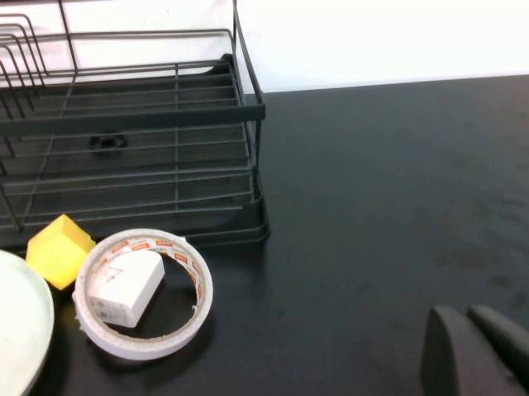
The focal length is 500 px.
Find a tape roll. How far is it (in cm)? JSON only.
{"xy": [129, 241], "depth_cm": 40.1}
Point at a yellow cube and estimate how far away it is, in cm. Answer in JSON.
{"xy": [58, 251], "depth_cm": 39.5}
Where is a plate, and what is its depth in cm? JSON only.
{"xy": [26, 301], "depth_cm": 38.6}
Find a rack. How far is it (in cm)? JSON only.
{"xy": [120, 148], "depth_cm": 53.7}
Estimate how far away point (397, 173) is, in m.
0.538
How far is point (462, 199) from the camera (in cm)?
51.0
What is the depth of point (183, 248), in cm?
40.7
